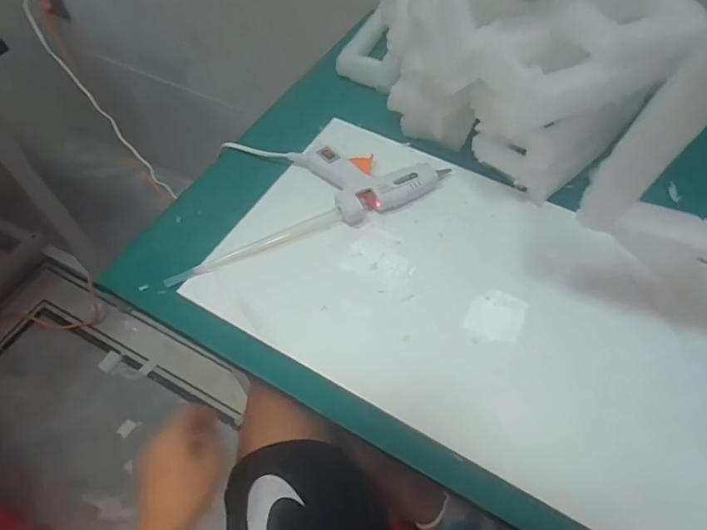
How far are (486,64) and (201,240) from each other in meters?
0.34

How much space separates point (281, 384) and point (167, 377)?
898 mm

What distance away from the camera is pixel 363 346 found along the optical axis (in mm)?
427

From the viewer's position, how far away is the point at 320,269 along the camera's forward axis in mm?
472

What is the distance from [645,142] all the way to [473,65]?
0.582 feet

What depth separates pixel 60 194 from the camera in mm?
1594

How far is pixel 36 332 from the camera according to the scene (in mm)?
1259

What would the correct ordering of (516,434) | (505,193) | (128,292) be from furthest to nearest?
(505,193)
(128,292)
(516,434)

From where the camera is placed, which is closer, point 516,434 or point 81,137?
point 516,434

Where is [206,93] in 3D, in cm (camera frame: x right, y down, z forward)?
(-36.8, -43.0, 116.0)

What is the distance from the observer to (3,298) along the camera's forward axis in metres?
1.28

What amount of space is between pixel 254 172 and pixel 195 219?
9.6cm

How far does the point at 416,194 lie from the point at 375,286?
117mm

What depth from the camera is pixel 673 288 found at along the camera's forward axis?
1.450 feet

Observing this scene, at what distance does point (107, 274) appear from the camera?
18.74 inches

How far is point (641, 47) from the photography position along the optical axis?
377mm

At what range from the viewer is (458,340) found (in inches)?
17.11

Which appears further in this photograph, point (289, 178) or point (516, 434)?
point (289, 178)

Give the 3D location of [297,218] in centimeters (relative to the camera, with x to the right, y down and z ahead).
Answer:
(-6.1, -5.1, 50.7)

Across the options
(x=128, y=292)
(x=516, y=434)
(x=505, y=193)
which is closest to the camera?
(x=516, y=434)

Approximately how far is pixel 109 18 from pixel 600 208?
124.4 centimetres

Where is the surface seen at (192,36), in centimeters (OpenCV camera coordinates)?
(-38.0, -54.0, 109.5)

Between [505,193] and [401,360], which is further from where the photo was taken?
[505,193]
